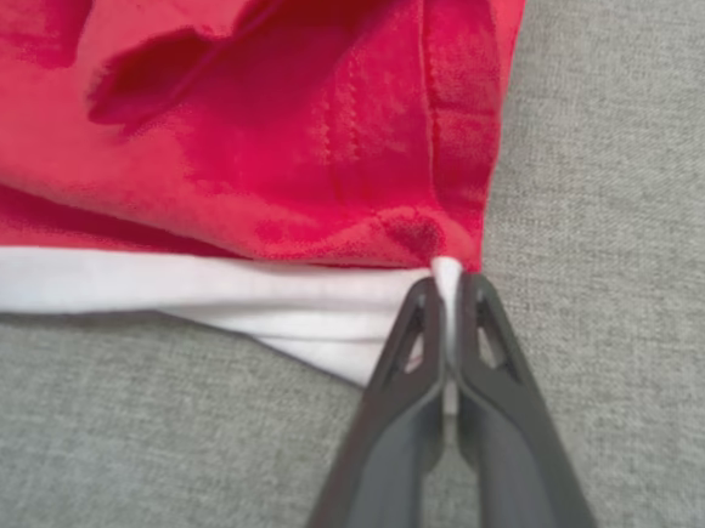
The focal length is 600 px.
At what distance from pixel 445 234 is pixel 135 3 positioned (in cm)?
7.2

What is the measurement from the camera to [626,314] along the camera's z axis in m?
0.111

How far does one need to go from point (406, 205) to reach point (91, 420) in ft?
0.224

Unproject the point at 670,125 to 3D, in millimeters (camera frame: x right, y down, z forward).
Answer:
(77, -33, 135)

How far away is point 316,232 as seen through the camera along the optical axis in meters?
0.115

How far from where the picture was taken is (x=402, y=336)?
0.298 ft

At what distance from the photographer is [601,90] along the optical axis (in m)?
0.144

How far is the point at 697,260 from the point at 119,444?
115 millimetres

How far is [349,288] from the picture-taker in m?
0.112

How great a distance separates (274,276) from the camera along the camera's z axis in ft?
0.378

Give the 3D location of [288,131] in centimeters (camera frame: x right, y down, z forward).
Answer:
(-1.2, -2.5, 11.6)

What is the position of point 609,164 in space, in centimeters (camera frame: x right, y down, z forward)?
(5.9, -2.3, 13.1)

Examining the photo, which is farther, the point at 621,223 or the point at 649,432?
the point at 621,223

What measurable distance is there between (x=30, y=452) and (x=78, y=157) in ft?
0.183

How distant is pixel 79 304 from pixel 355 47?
0.072 metres

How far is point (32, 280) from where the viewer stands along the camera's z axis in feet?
0.406

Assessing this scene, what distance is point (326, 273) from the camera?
0.373 feet

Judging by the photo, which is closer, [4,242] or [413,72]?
[413,72]

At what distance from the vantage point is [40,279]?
0.124 m
